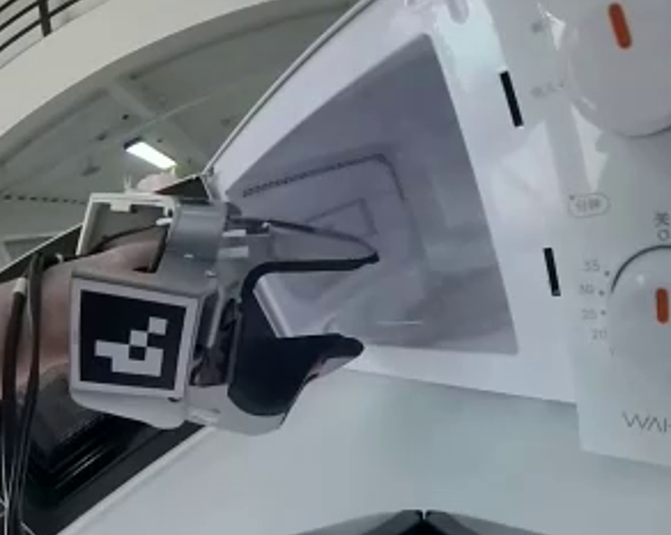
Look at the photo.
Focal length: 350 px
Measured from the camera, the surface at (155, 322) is 14.7 cm away.
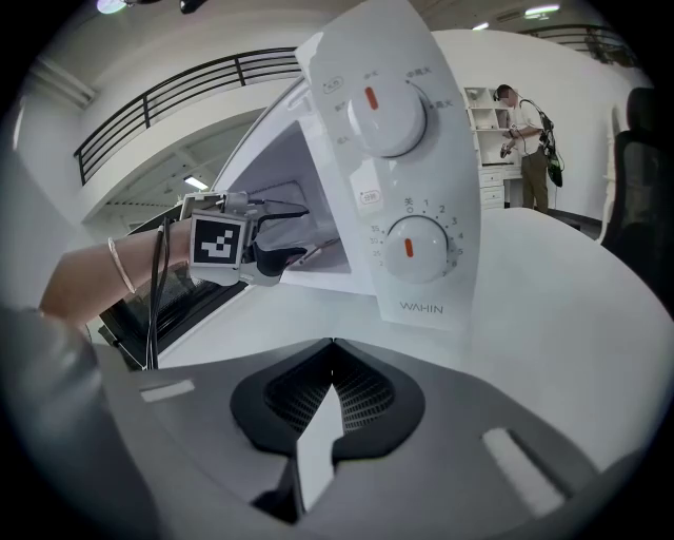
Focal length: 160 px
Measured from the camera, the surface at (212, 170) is 248.8 cm away.
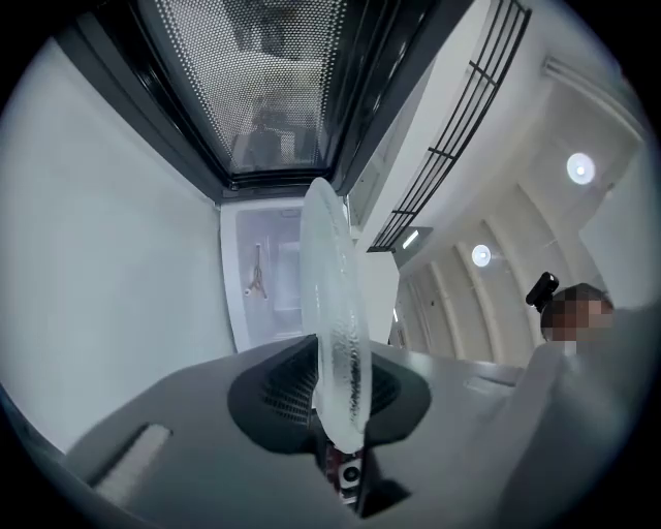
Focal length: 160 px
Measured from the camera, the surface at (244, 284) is 27.5 cm away.
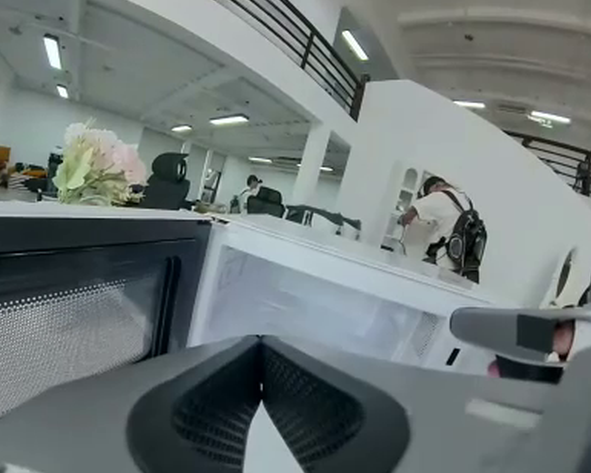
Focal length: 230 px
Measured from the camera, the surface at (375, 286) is 24.5 cm away.
